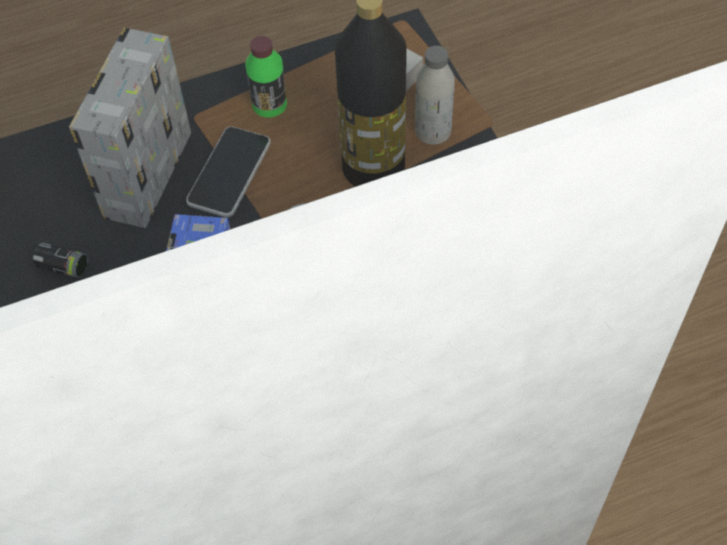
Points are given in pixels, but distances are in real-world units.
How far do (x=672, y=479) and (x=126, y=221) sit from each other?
127.3 cm

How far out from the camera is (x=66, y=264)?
1.46 m

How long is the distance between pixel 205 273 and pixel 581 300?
437 millimetres

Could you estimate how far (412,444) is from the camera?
1.24 m

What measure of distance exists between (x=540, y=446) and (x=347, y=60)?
532mm

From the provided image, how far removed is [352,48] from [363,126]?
124mm

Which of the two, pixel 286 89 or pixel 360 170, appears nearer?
pixel 360 170

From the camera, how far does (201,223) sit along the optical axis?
1.27 meters

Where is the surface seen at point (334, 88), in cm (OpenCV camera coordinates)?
(-4.3, -26.8, 164.7)

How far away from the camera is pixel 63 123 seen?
5.332 feet

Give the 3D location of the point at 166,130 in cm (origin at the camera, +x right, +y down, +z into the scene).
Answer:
(-26.5, -19.1, 151.4)

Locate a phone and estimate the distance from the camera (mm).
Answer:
(228, 172), 1558 mm

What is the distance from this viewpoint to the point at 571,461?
59.09 inches

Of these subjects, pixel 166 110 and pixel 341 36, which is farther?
pixel 166 110

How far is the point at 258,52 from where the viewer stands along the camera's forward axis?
1.52m

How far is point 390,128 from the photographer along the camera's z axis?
144.3 centimetres

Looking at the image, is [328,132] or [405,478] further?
[328,132]

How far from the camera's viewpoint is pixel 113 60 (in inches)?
56.14
